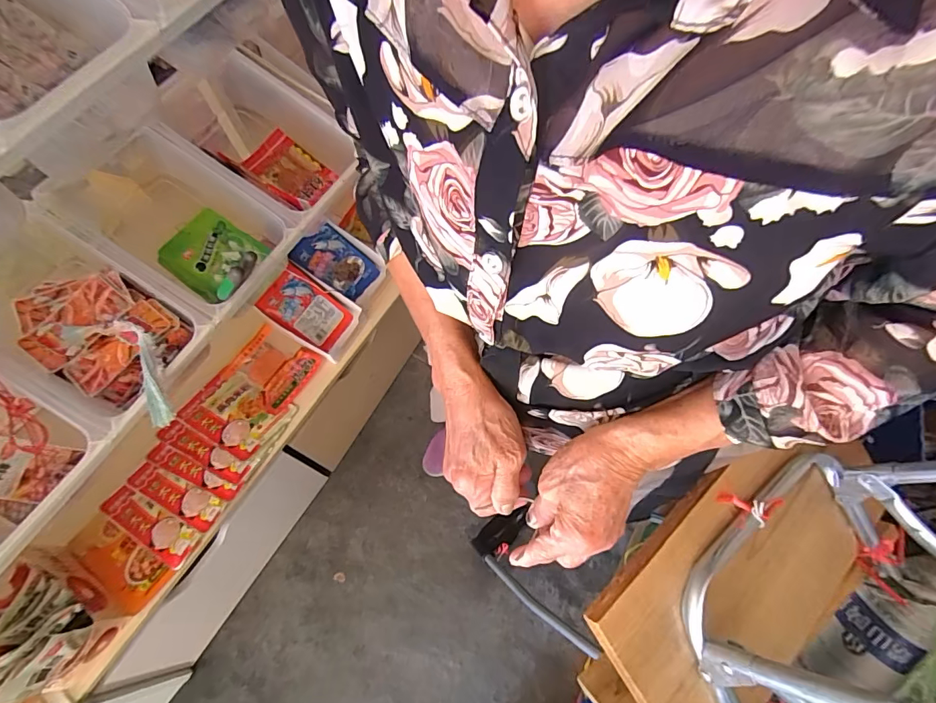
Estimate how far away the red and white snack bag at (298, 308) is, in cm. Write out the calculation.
Edges: (270, 285), (344, 337)
Real size ≈ 19.1 cm
Size in pixels = √((344 - 270)² + (337 - 285)²) = 90 px
Focal length ≈ 450 px
Distance from the camera = focal length · real size / size in pixels = 450 · 19.1 / 90 = 95.5 cm
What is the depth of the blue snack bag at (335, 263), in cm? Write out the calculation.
Edges: (302, 236), (373, 285)
Real size ≈ 19.1 cm
Size in pixels = √((373 - 302)² + (285 - 236)²) = 86 px
Distance from the camera = focal length · real size / size in pixels = 450 · 19.1 / 86 = 99.9 cm
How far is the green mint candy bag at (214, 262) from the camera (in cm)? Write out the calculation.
Edges: (181, 227), (245, 281)
Real size ≈ 14.6 cm
Size in pixels = √((245 - 181)² + (281 - 227)²) = 84 px
Distance from the camera = focal length · real size / size in pixels = 450 · 14.6 / 84 = 78.2 cm
